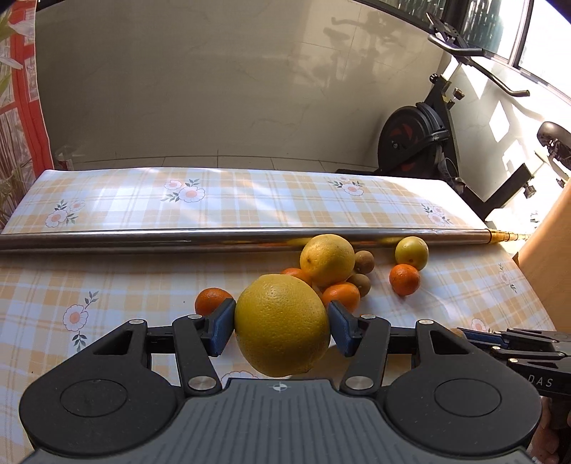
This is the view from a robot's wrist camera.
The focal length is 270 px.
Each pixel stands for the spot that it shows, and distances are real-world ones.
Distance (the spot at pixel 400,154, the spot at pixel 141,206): 122.6 centimetres
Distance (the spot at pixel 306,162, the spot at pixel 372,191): 111.3 centimetres
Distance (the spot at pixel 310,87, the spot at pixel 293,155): 40.9 centimetres
